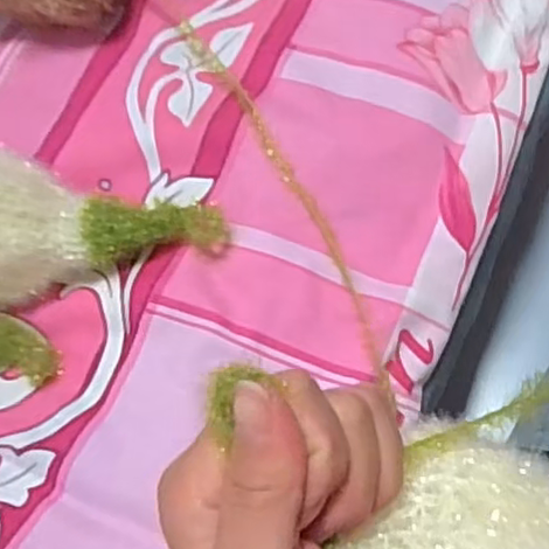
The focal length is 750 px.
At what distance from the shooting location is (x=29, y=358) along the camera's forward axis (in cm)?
37.4

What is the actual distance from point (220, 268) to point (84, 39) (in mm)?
170

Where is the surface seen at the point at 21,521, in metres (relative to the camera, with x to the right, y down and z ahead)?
(-0.106, 0.107, 0.345)

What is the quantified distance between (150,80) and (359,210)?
13.6cm

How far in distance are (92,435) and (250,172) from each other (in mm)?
146

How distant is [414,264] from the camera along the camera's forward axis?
37.7 cm

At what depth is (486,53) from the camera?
42.0cm

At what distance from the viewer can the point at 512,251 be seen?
23.75 inches

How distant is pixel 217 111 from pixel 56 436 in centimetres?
18.0

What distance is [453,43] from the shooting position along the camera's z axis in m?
0.418

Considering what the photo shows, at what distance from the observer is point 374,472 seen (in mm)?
208

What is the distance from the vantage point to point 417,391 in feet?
1.197

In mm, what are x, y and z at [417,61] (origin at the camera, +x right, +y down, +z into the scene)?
(80, -118, 410)

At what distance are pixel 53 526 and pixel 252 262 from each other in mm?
146

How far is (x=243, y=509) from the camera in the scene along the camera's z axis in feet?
0.596

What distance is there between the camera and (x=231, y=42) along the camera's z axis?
43.1 cm

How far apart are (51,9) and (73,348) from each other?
0.181m

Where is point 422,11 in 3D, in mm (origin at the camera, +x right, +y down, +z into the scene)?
(85, -150, 421)
